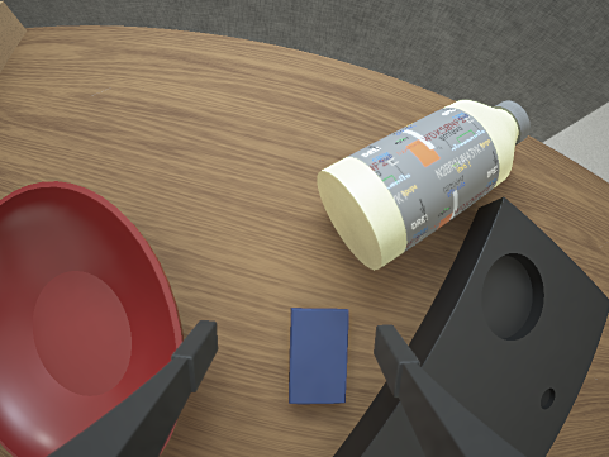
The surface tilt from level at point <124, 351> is 2 degrees.
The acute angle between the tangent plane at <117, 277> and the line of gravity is 60 degrees.
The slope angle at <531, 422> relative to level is 0 degrees.
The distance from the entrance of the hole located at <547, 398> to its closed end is 0.5 cm.
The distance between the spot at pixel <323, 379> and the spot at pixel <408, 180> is 11.2 cm.
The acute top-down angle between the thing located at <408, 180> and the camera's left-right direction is 31 degrees.
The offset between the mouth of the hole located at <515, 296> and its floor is 1.1 cm.
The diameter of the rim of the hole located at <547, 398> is 1.5 cm.
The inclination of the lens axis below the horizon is 78 degrees.
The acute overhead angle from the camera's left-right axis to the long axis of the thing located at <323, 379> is 88 degrees.
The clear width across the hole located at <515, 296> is 5.2 cm.
